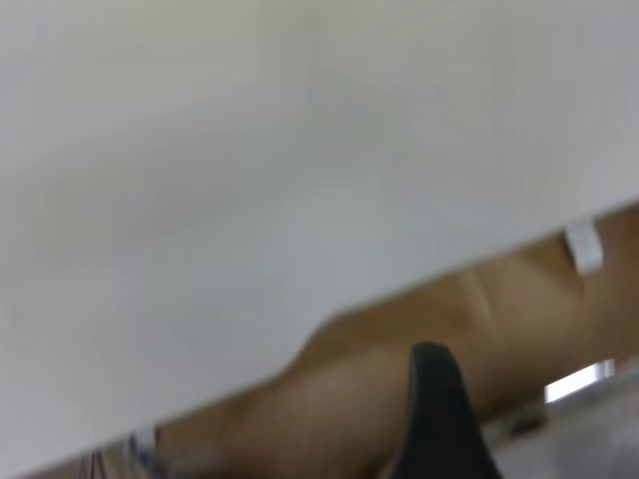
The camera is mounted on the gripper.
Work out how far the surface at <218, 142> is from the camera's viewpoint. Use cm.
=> Approximately 47 cm
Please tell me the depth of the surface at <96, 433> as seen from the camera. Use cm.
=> Approximately 43 cm
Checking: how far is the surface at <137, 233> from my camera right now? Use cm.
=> Approximately 46 cm
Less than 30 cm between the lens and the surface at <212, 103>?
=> No
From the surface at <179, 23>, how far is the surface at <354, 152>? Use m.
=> Approximately 0.17 m
